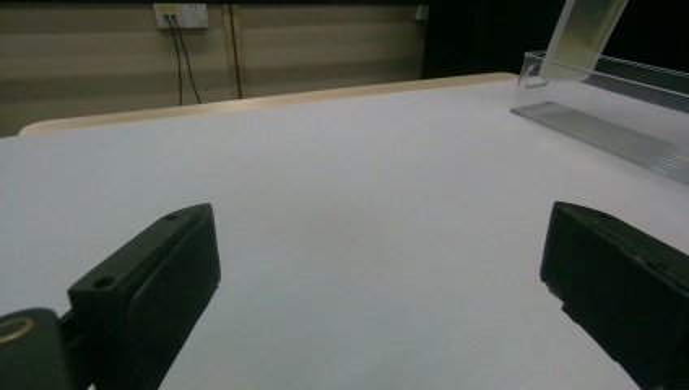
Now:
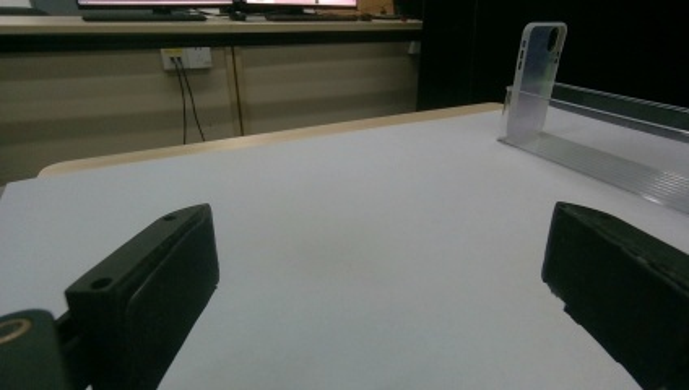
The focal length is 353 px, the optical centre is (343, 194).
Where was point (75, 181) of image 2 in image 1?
[60, 141]
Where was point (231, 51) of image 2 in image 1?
[229, 10]
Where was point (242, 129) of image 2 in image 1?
[240, 92]
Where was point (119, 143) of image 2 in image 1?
[112, 105]
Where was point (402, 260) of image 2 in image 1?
[409, 236]
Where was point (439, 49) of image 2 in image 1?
[448, 15]
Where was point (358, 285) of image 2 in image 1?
[363, 261]
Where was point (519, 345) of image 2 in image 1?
[533, 329]
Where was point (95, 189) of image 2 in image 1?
[81, 151]
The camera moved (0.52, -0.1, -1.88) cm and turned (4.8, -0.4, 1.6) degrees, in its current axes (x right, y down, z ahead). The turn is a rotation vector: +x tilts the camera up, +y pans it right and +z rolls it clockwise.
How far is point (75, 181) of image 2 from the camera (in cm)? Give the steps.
Same point in image 1: (60, 141)
Lens distortion: small
Corrected for the turn = (60, 141) rotated by (-4.8, 0.4, -1.6) degrees = (65, 179)
Shift in x = 65 - 75 = -10 px
Pixels from centre = 65 - 343 = -278 px
Depth = (focal length * move right - pixels from centre * move ahead) / shift = (353 * 0.52 - (-278) * (-1.88)) / (-10) = (183.56 - 522.64) / (-10) = -339.08 / (-10) = 33.9 cm
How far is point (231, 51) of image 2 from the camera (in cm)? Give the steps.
Same point in image 1: (229, 10)
Lens distortion: small
Corrected for the turn = (229, 10) rotated by (-4.8, 0.4, -1.6) degrees = (232, 49)
Shift in y = 49 - 51 = -2 px, too small to triangulate
Depth by eye ~ 136.0 cm
